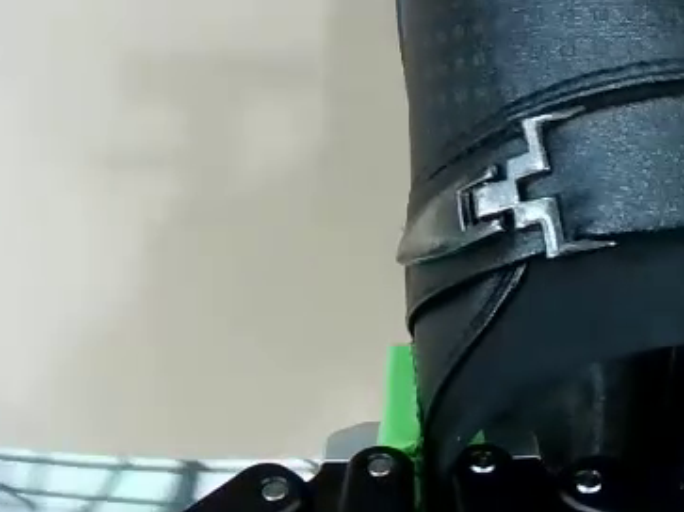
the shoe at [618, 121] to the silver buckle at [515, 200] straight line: 19 mm.
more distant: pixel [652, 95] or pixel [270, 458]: Pixel [270, 458].
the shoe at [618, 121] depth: 89 mm.
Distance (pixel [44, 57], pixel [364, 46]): 135 mm.
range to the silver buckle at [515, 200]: 95 mm.
